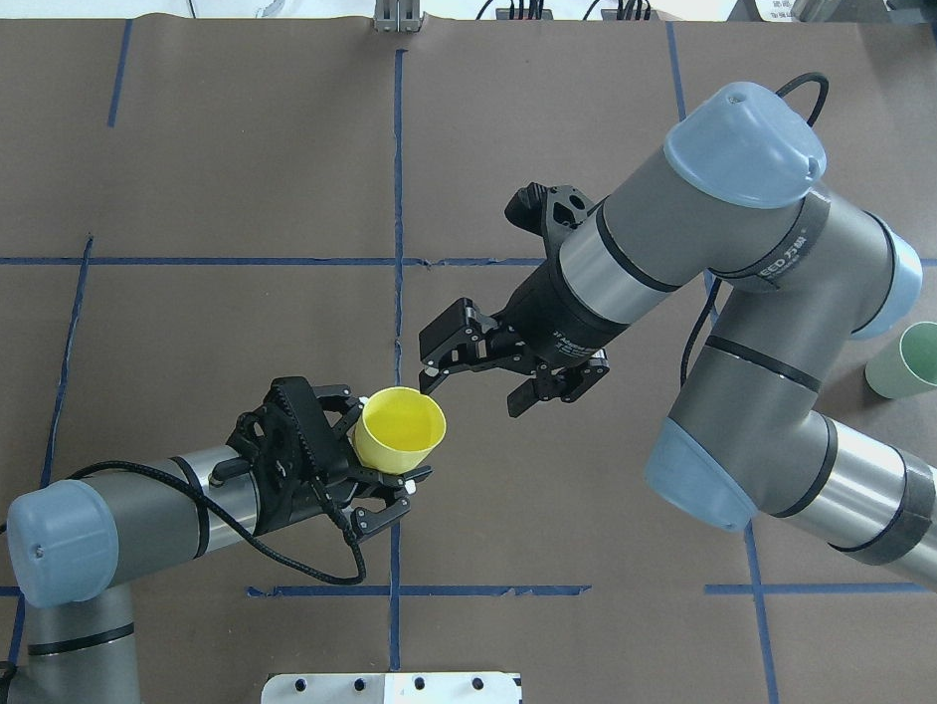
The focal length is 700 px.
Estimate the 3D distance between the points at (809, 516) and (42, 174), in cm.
96.0
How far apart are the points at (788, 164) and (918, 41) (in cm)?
93.6
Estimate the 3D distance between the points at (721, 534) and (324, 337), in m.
0.51
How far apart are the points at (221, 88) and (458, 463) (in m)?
0.63
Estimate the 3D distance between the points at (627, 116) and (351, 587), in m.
0.73
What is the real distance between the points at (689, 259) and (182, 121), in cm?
78.2
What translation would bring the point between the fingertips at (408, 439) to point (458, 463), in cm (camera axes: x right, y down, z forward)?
5.6, 4.9, 15.4
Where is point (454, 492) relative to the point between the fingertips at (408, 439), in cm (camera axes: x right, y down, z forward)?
5.1, 8.0, 14.4
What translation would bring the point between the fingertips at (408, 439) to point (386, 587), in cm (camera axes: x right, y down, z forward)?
-2.5, 17.6, 10.5
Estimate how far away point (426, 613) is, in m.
0.74
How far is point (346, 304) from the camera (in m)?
0.87
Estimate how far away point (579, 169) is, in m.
0.95
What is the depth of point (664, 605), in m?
0.76
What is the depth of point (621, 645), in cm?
73.9
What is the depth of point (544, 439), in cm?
81.6
